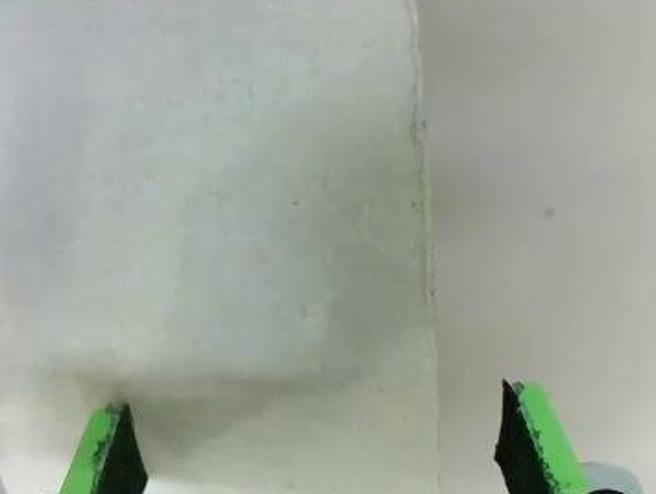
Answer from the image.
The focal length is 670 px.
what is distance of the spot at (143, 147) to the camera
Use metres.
0.121 meters
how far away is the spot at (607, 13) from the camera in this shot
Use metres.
0.242 meters
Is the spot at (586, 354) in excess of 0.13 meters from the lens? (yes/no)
yes
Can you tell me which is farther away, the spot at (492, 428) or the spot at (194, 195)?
the spot at (492, 428)
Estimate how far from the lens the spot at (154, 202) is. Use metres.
0.124 meters
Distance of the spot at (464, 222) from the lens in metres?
0.266 meters
